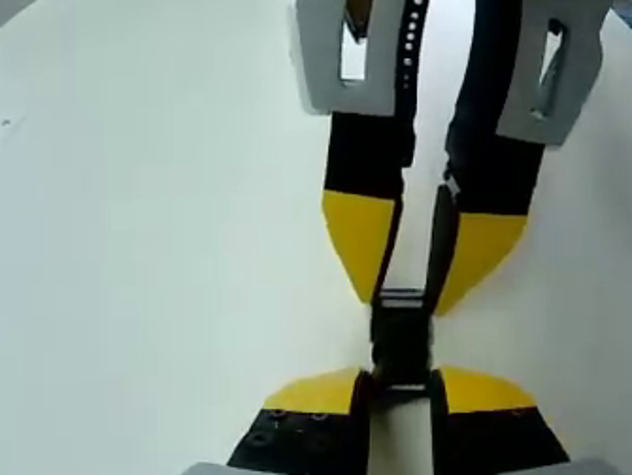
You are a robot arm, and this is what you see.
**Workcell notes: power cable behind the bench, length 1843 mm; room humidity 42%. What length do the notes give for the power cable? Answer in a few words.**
1843 mm

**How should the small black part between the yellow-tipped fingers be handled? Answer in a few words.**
Grip it gently and keep it aligned.

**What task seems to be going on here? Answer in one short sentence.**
Two grippers seem to be handling a small black object together, perhaps passing it over or joining or separating its parts.

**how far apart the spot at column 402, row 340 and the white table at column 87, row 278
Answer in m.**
0.144

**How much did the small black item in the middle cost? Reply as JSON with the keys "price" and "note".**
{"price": null, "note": "The photo doesn't show what it cost, so I can't tell."}

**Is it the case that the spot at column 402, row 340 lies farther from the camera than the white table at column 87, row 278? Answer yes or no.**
No

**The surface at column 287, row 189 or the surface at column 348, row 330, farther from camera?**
surface at column 287, row 189

